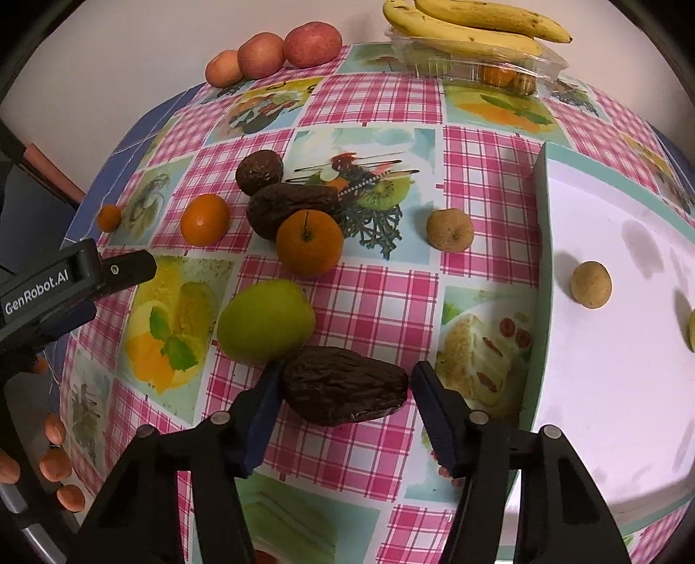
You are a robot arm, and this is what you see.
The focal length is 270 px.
greater camera distance (point (142,239), point (339,476)) - point (142,239)
depth to point (235,106) - 24.5 centimeters
camera depth of point (325,388) - 10.1 centimeters
proximity winner point (193,438) vs point (150,249) - point (193,438)
distance from camera to point (443,192) - 15.1 centimeters
point (325,388) ↔ point (142,239) distance - 24.1 centimeters
measured distance point (339,476) to point (193,438) - 8.1 centimeters
